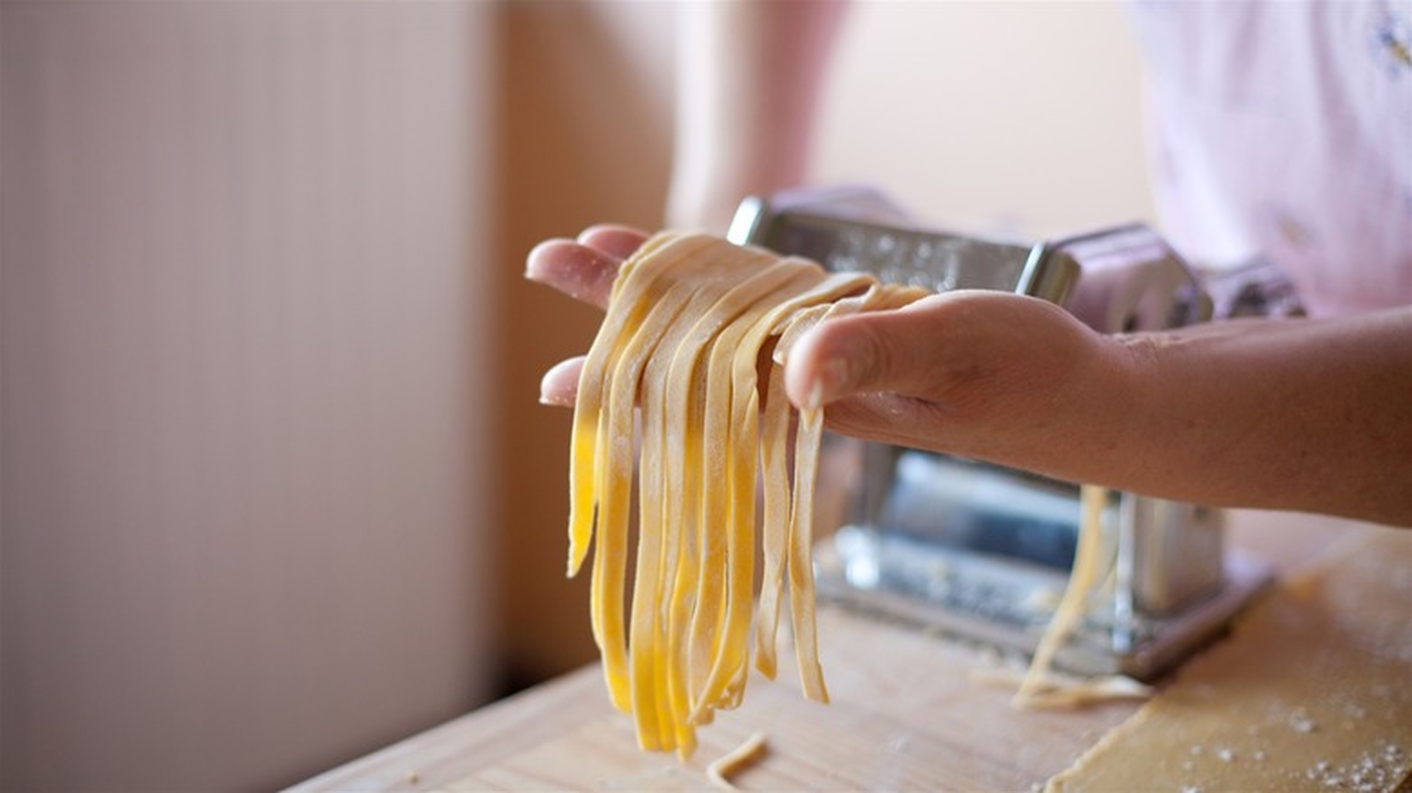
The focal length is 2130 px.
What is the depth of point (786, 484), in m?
0.54
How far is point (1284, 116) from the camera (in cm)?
71.0
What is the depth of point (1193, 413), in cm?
57.9
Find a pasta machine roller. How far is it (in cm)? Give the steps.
Location: (994, 509)
Edges: (853, 189), (1141, 678)
Size in pixels = √((1141 - 853)² + (678 - 189)²) = 568 px
True size ≈ 19.0 cm
Distance from the camera = focal length × true size / size in pixels = 2130 × 19.0 / 568 = 71.2 cm
